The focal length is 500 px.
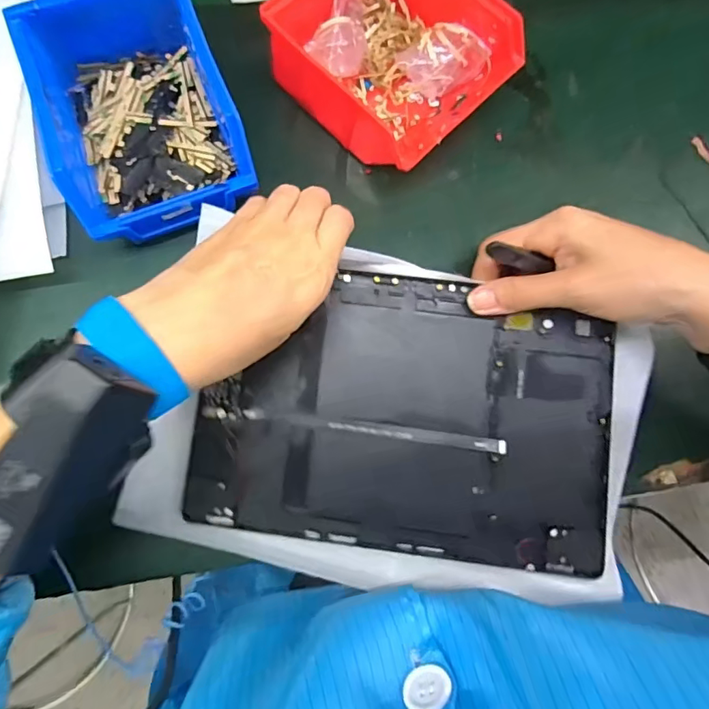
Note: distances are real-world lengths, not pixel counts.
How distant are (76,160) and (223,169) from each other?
8.7 centimetres

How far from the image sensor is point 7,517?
0.517 feet

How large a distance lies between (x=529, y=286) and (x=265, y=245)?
146 millimetres

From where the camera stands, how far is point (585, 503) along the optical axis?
30.5 cm

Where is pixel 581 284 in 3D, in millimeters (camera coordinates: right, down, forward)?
(117, -39, 268)

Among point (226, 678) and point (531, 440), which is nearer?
point (226, 678)

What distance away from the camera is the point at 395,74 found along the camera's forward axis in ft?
1.12

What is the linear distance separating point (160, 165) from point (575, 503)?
31.7cm

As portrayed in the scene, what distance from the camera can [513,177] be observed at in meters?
0.35

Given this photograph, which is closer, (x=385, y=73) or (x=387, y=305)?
(x=387, y=305)

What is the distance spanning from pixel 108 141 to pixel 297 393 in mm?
198

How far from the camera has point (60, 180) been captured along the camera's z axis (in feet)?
0.83

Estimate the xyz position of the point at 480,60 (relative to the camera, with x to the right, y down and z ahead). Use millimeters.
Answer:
(85, -202, 324)

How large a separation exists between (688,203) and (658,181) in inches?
0.99

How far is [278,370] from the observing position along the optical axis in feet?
1.00

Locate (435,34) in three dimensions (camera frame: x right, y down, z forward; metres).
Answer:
(0.055, -0.218, 0.317)

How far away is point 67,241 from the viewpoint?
0.31 m

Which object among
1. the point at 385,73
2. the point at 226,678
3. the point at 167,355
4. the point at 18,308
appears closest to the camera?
the point at 167,355

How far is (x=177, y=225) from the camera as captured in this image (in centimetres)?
30.4

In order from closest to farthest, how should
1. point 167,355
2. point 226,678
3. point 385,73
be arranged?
point 167,355 < point 226,678 < point 385,73

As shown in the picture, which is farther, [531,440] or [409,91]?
[409,91]

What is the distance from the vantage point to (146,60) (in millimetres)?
319

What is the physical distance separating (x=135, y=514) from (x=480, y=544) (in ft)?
0.64
